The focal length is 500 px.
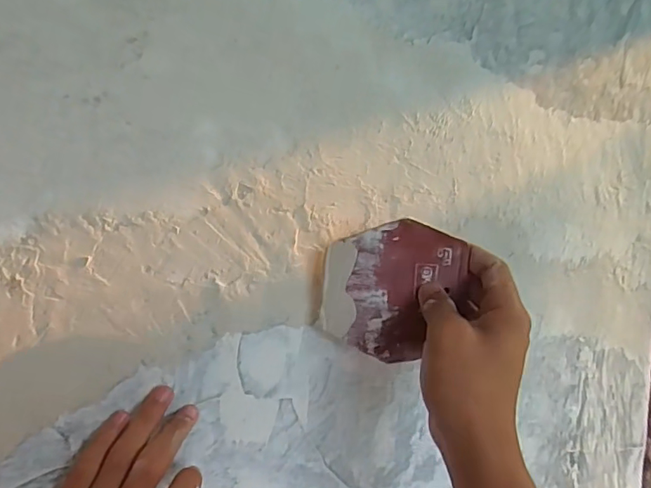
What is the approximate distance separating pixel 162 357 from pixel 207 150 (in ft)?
0.456

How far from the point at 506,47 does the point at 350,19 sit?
0.469 feet

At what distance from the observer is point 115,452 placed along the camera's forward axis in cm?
29.5

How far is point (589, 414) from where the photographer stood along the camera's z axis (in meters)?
0.478

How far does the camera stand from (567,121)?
1.464ft

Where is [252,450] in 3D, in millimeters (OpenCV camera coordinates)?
(-52, 146, 354)

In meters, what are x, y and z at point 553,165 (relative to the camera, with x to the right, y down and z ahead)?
(0.203, -0.070, 0.445)

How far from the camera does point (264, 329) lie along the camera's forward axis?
351 mm

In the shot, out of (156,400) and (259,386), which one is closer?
(156,400)

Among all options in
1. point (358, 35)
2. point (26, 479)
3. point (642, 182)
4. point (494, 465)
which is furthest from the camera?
point (642, 182)

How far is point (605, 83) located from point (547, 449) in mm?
342

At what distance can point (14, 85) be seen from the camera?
0.286m

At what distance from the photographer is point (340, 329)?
1.148 feet

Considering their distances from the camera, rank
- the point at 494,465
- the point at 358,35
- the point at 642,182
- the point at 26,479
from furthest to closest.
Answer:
the point at 642,182 > the point at 358,35 > the point at 26,479 > the point at 494,465

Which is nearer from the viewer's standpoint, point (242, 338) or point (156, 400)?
point (156, 400)

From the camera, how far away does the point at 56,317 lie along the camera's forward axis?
0.985ft

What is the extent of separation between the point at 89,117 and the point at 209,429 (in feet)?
0.708

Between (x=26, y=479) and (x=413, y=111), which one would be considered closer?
(x=26, y=479)

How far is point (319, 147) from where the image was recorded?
14.13 inches

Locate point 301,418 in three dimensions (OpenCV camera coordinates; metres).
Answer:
(-0.018, 0.128, 0.366)

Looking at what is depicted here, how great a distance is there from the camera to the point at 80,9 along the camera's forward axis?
29.5 centimetres

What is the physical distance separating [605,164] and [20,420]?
0.512 meters

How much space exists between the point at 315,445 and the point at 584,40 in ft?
1.373
